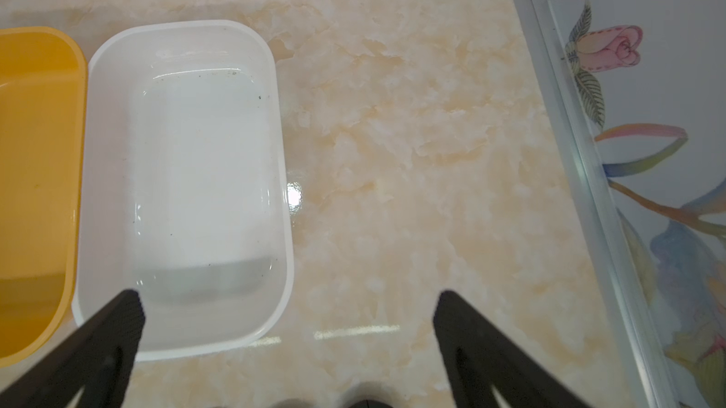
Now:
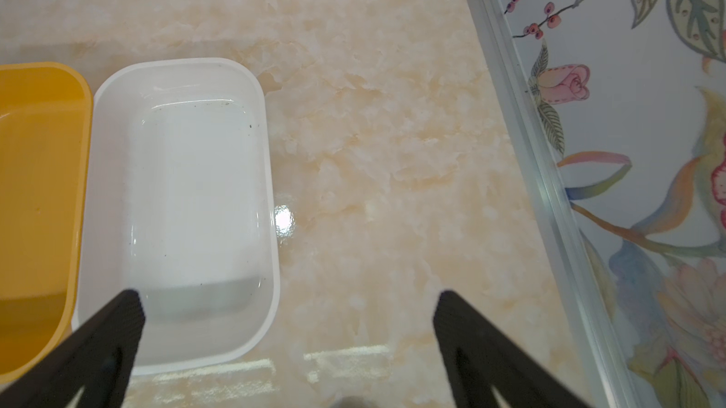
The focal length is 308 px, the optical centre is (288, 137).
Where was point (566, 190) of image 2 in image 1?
[603, 166]
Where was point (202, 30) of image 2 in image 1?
out of view
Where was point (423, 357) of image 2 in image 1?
hidden
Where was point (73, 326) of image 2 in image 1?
[73, 312]
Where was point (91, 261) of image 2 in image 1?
[91, 241]
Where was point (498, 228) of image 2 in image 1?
[530, 207]
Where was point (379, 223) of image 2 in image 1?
[399, 202]
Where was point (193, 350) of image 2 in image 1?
[201, 334]
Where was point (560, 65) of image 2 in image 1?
[605, 28]
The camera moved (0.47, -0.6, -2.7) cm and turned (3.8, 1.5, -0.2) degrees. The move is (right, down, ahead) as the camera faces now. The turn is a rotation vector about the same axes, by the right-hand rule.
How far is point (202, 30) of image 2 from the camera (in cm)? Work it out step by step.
In image 1: out of view, so can't triangulate
Estimated depth ~ 39.3 cm
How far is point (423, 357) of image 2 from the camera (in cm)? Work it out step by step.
In image 1: hidden, so can't triangulate
Estimated depth ~ 29.7 cm
